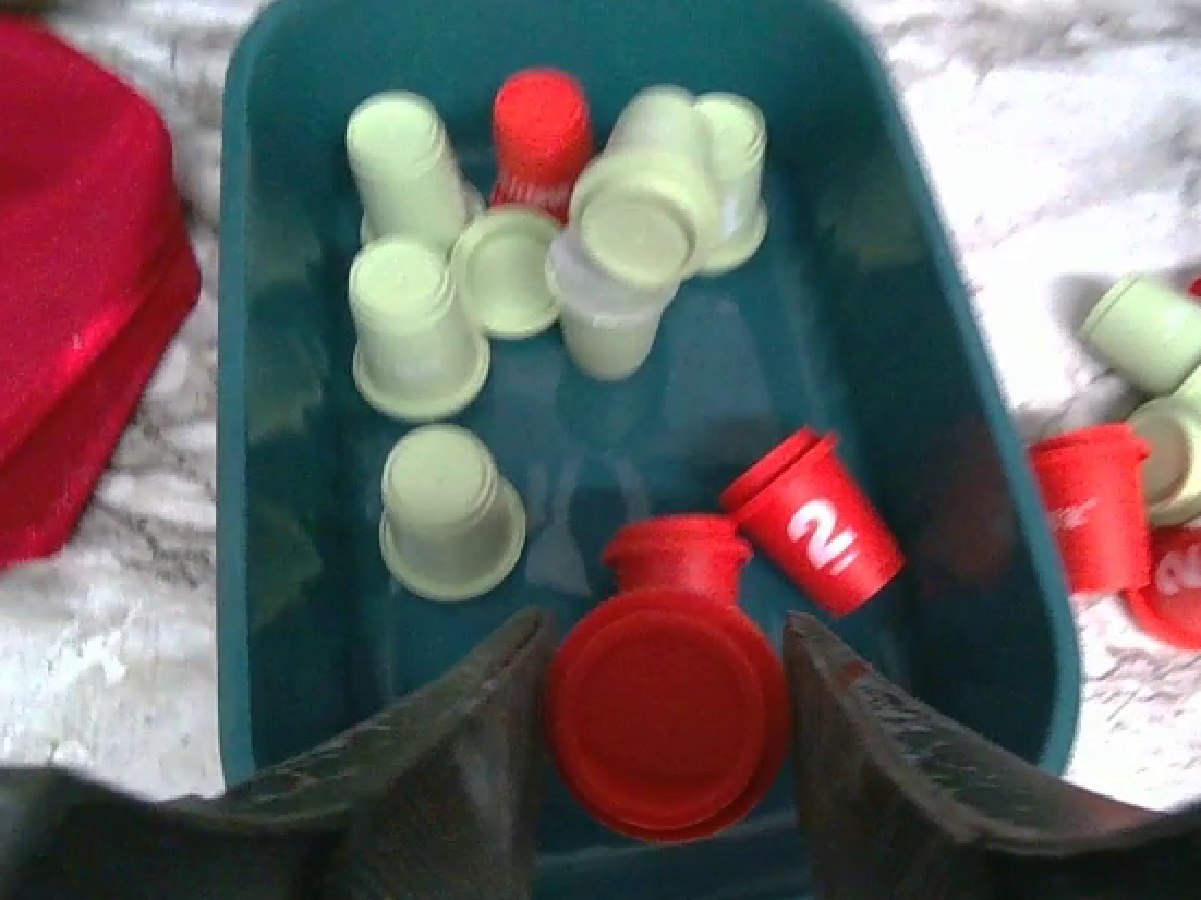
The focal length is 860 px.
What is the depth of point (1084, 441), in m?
0.226
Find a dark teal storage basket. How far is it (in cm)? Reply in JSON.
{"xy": [844, 332], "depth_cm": 24.6}
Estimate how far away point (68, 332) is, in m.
0.223
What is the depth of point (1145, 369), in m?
0.253
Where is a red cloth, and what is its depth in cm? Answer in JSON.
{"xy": [90, 271], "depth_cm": 22.8}
